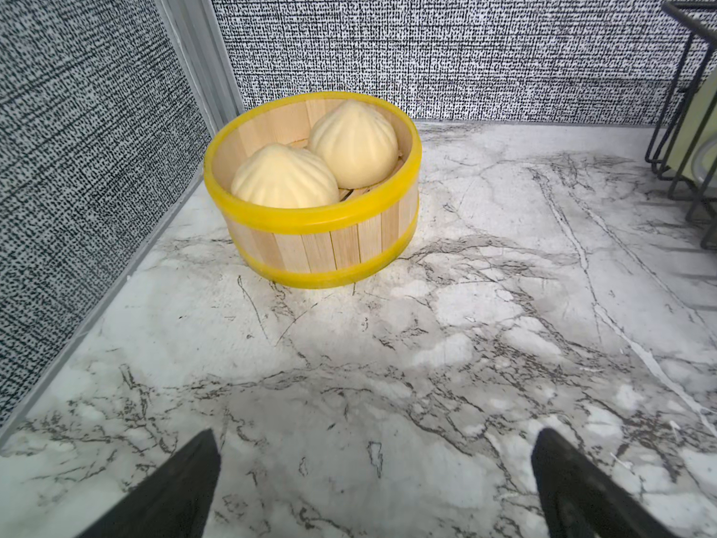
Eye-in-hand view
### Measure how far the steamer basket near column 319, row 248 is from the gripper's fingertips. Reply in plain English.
approx 12.8 cm

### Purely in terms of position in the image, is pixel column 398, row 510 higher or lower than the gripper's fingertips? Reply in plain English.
Pixel column 398, row 510 is lower in the image.

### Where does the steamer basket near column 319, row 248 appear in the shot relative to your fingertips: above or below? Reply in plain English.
The steamer basket near column 319, row 248 appears above the fingertips in the shot.

